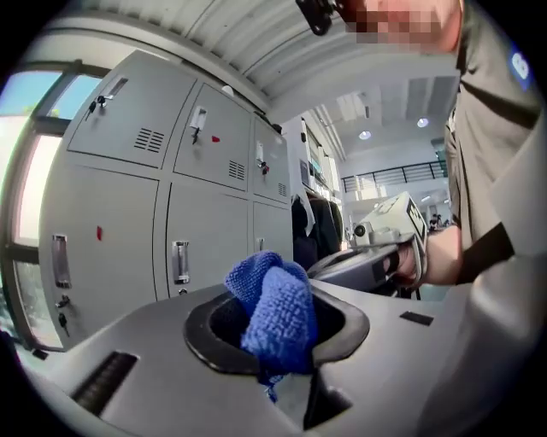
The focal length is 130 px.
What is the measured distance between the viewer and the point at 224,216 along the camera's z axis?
39.5cm

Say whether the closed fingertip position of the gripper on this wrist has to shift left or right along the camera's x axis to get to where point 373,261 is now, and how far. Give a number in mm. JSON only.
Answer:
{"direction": "right", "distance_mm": 90}

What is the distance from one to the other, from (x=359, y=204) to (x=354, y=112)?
155.26 inches

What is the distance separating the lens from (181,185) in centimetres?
29.6

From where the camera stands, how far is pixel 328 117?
3.518 meters

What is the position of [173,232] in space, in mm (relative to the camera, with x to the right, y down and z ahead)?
(-248, 38, 270)

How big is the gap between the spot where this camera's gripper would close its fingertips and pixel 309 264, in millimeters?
1056

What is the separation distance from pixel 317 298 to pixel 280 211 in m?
0.585

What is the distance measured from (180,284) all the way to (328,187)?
16.624 ft

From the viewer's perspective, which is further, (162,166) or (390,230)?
(162,166)

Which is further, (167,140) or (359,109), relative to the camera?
(359,109)

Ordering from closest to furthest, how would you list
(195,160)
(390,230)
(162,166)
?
(390,230) < (162,166) < (195,160)

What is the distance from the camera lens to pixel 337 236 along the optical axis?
1.325 m

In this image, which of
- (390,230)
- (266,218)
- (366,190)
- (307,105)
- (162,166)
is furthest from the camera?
(366,190)

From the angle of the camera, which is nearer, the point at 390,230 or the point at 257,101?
the point at 390,230

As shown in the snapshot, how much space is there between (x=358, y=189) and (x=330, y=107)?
149.04 inches

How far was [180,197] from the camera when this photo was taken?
293 mm

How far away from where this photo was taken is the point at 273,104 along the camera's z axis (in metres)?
1.295

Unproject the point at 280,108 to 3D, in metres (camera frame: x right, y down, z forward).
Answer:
(0.082, -1.272, 1.249)

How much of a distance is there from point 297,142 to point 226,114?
1.926m

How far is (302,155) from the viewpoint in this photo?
7.109 feet

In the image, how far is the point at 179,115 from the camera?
27.9 cm

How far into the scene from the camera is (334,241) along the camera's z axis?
4.256 ft

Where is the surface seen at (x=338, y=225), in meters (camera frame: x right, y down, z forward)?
(0.862, 0.117, 1.624)

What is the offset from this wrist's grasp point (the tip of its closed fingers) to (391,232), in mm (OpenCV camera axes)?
(139, -34, 18)

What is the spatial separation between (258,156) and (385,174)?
21.356 ft

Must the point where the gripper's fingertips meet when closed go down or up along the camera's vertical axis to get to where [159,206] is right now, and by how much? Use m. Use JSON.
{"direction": "up", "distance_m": 0.080}
